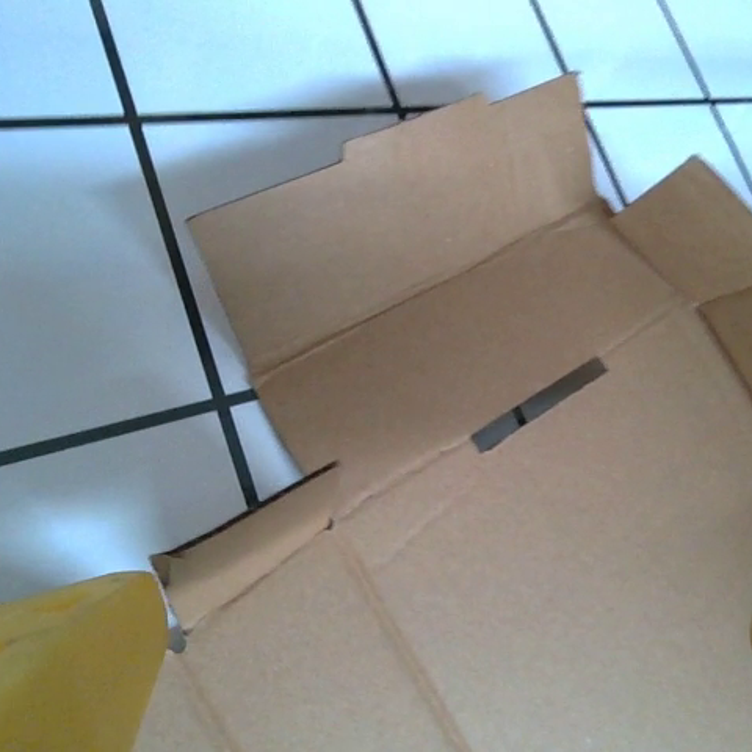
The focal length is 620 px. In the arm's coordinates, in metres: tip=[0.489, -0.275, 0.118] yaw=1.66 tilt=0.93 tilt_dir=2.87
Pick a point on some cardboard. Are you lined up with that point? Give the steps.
Cardboard: pixel (481, 583)
Where the gripper would land if lowered vertically: (303, 617)
Offset right in the image ≈ 0.057 m
Offset up in the image ≈ 0.012 m
Image right, in the arm's axes = (cos(yaw), sin(yaw)) = (cos(1.66), sin(1.66)) = (-0.089, 0.996)
Image up, in the arm's axes = (-sin(yaw), cos(yaw)) = (-0.996, -0.089)
Move = offset right · image right + offset up · image up = 0.057 · (-0.089, 0.996) + 0.012 · (-0.996, -0.089) = (-0.017, 0.056) m
New position = tip + move = (0.489, -0.275) + (-0.017, 0.056) = (0.472, -0.219) m
Distance to move = √((-0.017)² + 0.056²) = 0.059 m
Lined up (within 0.02 m)? 0.059 ≥ 0.02, so no
